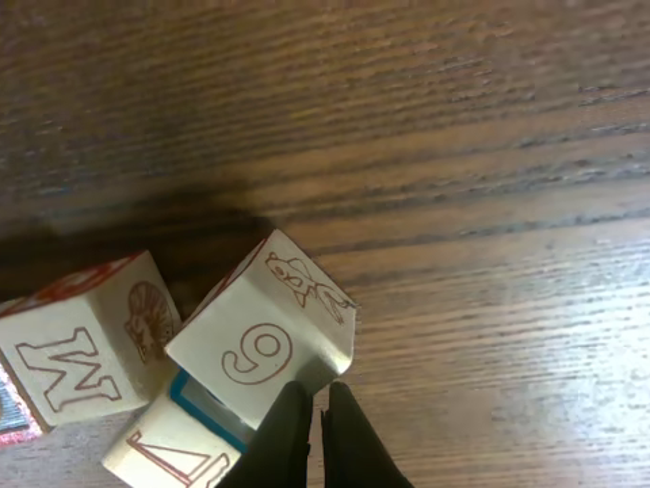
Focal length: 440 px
Question: Judging from the image, how far is the spot at (80,389) from the spot at (76,111)? (Unit: inches)
Answer: About 2.7 inches.

Question: What is the distance between the spot at (402,73) and the spot at (62,434), measured point to point? (Unit: inches)
Answer: About 6.1 inches.

Question: How far is the spot at (555,462) to the spot at (382,258)? (Unit: inches)
Answer: About 3.3 inches.

